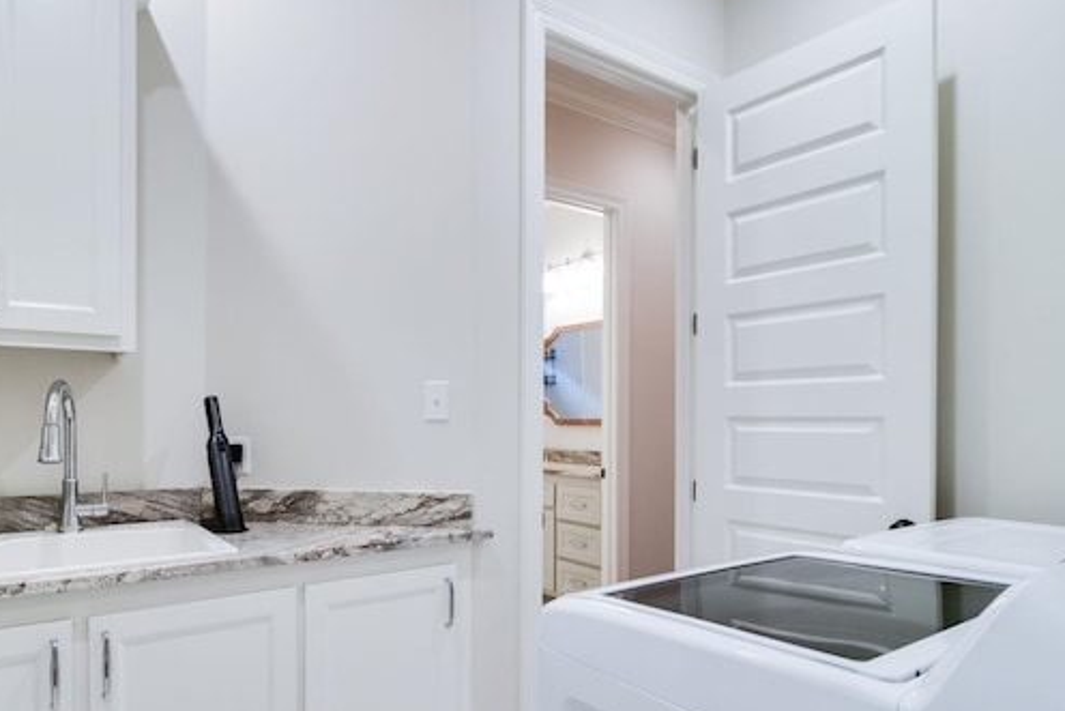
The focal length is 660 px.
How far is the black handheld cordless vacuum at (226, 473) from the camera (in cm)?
173.8
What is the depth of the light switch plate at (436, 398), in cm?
187.9
